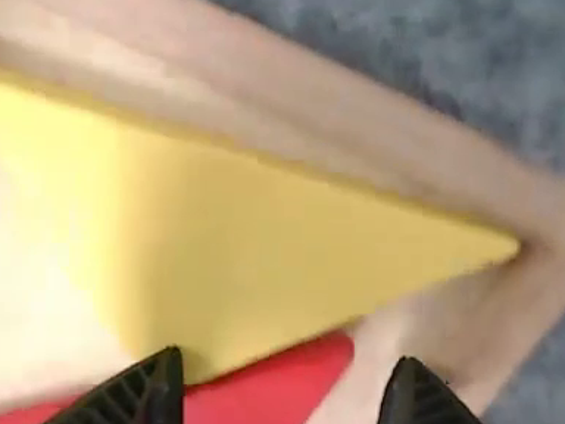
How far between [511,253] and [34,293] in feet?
0.272

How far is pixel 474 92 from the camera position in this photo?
0.369 feet

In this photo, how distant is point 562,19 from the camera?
0.360 ft

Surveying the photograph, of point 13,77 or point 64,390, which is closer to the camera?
point 13,77

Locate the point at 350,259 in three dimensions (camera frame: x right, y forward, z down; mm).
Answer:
(11, 110, 8)

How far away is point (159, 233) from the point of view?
10.8 centimetres

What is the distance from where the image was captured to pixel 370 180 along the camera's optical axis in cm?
11.1

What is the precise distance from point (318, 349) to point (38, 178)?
0.188ft

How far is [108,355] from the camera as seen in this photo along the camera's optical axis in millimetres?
124

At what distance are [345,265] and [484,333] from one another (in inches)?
1.23

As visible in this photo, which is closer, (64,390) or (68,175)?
(68,175)

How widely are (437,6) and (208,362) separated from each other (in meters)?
0.070

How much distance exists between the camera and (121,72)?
0.344ft

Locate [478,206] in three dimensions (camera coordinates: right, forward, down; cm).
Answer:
(3.1, 11.0, -0.1)

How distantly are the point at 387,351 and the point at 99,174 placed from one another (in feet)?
0.208

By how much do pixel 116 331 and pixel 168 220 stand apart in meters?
0.025

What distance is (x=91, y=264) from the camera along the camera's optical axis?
11.0cm

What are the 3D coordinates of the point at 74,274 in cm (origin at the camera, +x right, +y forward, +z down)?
(-3.6, 11.1, 1.1)

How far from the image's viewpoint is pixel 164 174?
0.103 meters

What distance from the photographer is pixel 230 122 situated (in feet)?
0.349

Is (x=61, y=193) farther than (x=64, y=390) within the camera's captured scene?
No
